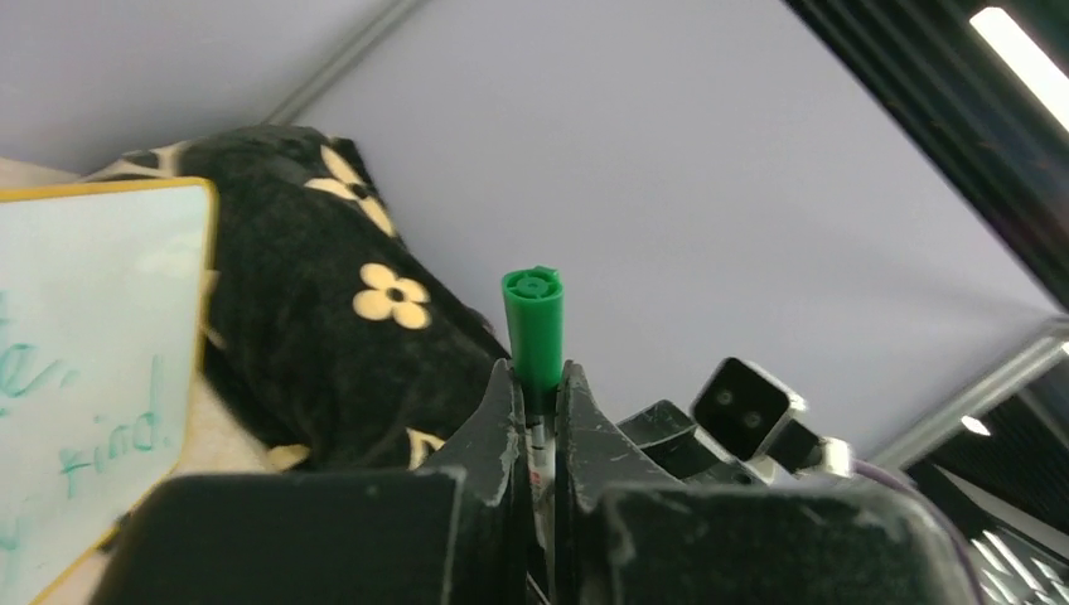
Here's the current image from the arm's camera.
Please tell me the depth of the green cap at column 532, row 289 as seen from the camera.
Options: 0.06 m | 0.12 m

0.12 m

